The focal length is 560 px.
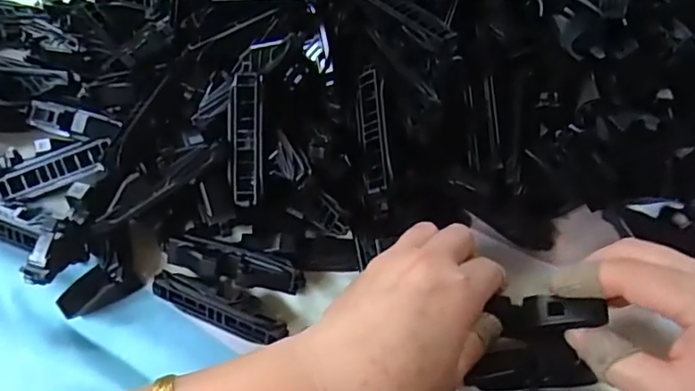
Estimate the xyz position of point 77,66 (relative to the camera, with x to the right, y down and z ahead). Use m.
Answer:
(-0.182, -0.087, 0.379)

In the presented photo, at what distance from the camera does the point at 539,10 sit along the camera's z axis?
1.157 feet

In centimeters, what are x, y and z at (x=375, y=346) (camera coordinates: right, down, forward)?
(1.2, 6.2, 23.2)

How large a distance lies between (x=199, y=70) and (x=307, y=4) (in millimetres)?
77

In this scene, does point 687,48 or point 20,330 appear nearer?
point 20,330

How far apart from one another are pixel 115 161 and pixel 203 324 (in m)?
0.102

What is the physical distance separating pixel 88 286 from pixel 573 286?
0.827 ft

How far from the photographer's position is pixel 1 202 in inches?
12.94

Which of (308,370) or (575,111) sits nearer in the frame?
(308,370)

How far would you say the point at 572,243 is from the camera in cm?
34.5

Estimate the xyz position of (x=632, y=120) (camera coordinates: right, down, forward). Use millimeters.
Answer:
(179, -47, 352)

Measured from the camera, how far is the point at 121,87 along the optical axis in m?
0.334

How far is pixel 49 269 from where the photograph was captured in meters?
0.285

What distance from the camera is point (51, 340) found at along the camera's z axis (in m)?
0.286

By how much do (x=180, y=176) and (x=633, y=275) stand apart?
9.17 inches

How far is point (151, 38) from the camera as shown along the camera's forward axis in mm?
330

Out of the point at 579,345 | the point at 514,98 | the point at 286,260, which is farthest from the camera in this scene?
the point at 514,98

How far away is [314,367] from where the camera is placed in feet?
0.751

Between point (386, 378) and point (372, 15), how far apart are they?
0.223m

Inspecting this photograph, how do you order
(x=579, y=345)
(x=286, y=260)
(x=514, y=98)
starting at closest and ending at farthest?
1. (x=579, y=345)
2. (x=286, y=260)
3. (x=514, y=98)

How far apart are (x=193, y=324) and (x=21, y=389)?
0.277 feet

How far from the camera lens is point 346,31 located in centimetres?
35.2

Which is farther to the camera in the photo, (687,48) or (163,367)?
(687,48)
